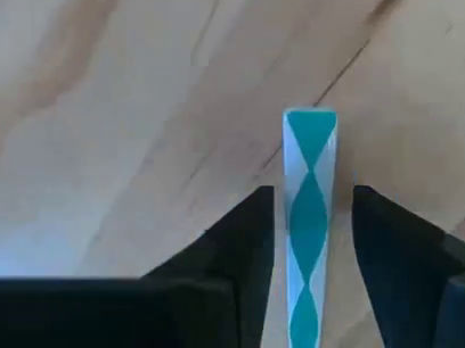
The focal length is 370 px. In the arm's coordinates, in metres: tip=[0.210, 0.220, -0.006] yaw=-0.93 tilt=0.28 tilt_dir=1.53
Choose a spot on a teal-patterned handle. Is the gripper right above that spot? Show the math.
Teal-patterned handle: at (309, 212)
Going straight down, the gripper lands at: (315, 206)
Offset right in the image ≈ -0.001 m
Offset up in the image ≈ -0.001 m
Image right, in the arm's axes = (cos(yaw), sin(yaw)) = (cos(-0.93), sin(-0.93)) = (0.598, -0.802)
Image up, in the arm's axes = (-sin(yaw), cos(yaw)) = (0.802, 0.598)
Move = offset right * image right + offset up * image up = -0.001 * (0.598, -0.802) + (-0.001) * (0.802, 0.598) = (-0.001, 0.000) m
Target = tip + move = (0.210, 0.220) + (-0.001, 0.000) = (0.209, 0.220) m
Length of the move = sqrt((-0.001)^2 + 0.000^2) = 0.001 m
Lined up (within 0.02 m)? 0.001 < 0.02, so yes
